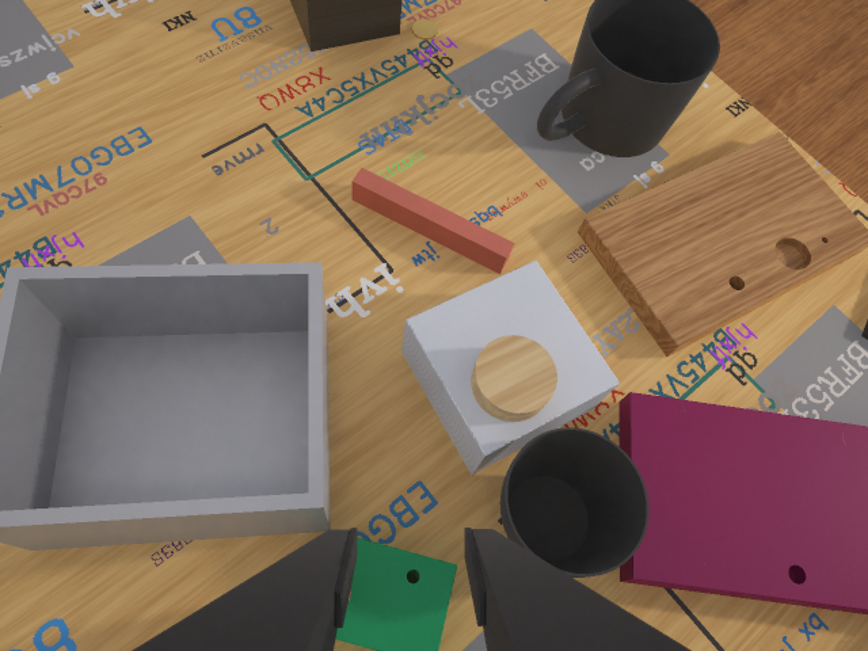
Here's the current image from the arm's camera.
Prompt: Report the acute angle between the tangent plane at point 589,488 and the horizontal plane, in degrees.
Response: 73

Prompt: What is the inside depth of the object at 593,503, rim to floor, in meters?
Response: 0.05

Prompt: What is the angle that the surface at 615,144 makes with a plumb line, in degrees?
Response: 5

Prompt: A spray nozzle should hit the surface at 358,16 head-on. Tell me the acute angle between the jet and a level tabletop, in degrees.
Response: 0

